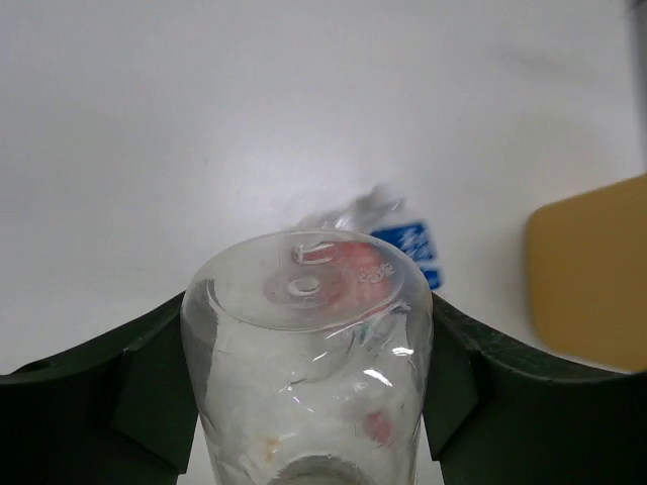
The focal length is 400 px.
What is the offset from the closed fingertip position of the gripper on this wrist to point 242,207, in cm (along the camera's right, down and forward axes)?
(-7.5, -5.5, 23.0)

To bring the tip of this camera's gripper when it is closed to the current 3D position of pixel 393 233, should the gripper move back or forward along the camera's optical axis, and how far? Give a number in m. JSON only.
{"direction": "forward", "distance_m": 0.225}

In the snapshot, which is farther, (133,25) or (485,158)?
(485,158)

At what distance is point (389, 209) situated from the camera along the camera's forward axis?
0.429 metres

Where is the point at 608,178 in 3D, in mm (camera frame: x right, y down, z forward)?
(403, -100, 561)

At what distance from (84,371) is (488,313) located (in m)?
0.466

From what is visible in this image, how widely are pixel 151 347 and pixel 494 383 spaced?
76 mm

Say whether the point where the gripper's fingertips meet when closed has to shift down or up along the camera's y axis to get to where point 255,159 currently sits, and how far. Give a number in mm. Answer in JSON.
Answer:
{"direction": "up", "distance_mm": 104}

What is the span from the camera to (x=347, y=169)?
0.421m

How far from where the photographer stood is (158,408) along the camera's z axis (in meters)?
0.098

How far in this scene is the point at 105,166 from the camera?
0.342 m

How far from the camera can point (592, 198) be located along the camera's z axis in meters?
0.428

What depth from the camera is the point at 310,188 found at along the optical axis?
1.328ft

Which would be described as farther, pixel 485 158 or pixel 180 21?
pixel 485 158

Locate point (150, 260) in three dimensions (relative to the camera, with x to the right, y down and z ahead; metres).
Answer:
(-0.156, 0.011, 0.349)

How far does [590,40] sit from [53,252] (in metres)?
0.729

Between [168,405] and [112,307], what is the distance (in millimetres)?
272

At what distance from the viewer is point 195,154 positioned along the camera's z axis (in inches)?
14.52

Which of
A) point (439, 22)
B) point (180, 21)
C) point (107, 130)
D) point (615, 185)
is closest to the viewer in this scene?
point (107, 130)

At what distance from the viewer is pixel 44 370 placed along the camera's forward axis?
0.237 feet

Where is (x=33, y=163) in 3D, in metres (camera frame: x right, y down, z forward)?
(-0.243, -0.071, 0.324)

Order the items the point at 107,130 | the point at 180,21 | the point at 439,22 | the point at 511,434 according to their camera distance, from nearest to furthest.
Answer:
the point at 511,434, the point at 107,130, the point at 180,21, the point at 439,22

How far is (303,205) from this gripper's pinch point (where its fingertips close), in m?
0.259

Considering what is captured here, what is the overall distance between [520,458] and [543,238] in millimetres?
472

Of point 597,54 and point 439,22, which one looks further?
point 597,54

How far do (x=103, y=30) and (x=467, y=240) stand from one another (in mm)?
427

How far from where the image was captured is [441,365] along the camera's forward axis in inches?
4.09
